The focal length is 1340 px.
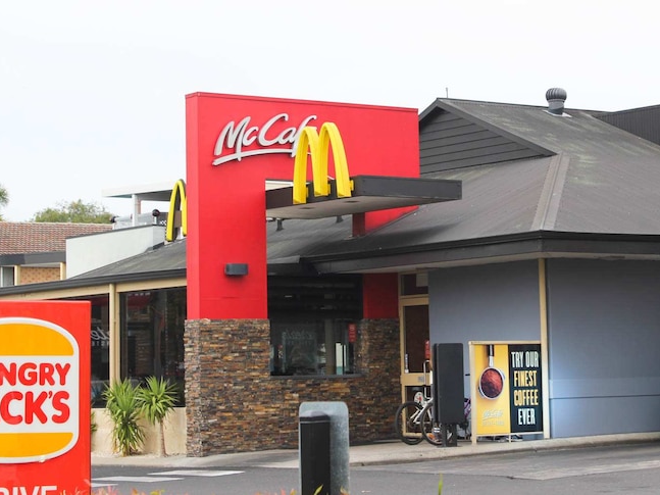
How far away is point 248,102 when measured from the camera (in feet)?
76.8

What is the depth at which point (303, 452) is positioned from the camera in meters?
10.0

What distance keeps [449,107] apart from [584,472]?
12550mm

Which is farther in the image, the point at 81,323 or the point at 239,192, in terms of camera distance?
the point at 239,192

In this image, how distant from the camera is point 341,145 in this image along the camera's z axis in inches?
857

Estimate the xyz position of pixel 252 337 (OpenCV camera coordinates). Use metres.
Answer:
(-1.33, 1.54, 23.16)

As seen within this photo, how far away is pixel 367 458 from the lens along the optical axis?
20430mm

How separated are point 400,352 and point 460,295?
2.30 meters

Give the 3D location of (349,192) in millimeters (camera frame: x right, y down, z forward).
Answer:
(312, -886, 21626)

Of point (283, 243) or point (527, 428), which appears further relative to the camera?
point (283, 243)

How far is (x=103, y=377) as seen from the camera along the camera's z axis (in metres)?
26.9

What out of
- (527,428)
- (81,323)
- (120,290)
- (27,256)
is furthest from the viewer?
(27,256)

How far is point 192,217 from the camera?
22866 millimetres

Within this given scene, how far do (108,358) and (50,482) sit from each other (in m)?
16.1

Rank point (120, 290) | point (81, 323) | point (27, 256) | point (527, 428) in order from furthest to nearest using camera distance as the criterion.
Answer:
point (27, 256) > point (120, 290) > point (527, 428) > point (81, 323)

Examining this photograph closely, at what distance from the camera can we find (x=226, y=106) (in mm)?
23208

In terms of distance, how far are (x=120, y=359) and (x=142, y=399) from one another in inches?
90.4

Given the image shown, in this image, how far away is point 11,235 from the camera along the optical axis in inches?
2207

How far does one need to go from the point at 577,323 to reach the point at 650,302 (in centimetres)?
161

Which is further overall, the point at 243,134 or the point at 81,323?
the point at 243,134

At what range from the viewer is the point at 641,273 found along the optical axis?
885 inches

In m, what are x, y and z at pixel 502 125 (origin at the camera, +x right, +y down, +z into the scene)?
(3.46, -2.46, 26.90)

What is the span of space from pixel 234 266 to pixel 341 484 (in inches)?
508
